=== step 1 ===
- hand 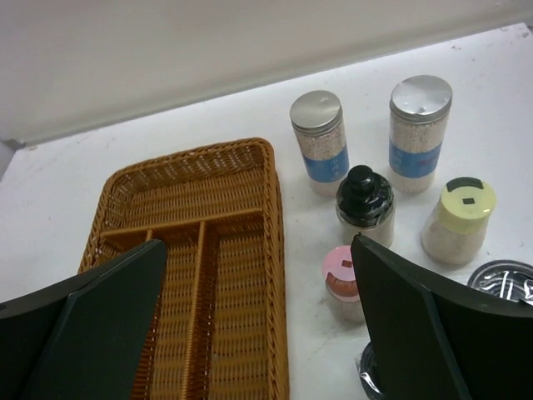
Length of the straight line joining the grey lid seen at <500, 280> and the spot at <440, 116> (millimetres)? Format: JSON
{"result_mm": 165}
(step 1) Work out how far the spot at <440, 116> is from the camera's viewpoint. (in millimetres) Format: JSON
{"result_mm": 323}
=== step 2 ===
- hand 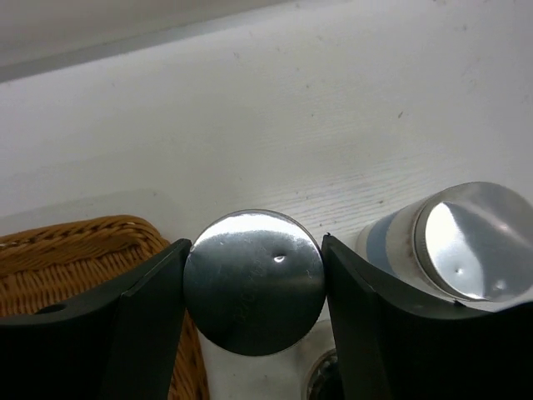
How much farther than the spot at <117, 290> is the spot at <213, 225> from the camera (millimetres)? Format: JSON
{"result_mm": 48}
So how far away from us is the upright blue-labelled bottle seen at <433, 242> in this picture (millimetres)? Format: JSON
{"result_mm": 156}
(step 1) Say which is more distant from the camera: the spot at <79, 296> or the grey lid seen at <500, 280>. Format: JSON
{"result": "grey lid seen at <500, 280>"}
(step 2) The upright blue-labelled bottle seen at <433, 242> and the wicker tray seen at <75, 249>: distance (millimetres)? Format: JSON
{"result_mm": 272}
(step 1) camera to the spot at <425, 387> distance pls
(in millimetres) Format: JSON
{"result_mm": 80}
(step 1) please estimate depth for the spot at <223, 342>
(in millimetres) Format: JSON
{"result_mm": 404}
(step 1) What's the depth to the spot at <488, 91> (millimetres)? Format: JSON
{"result_mm": 488}
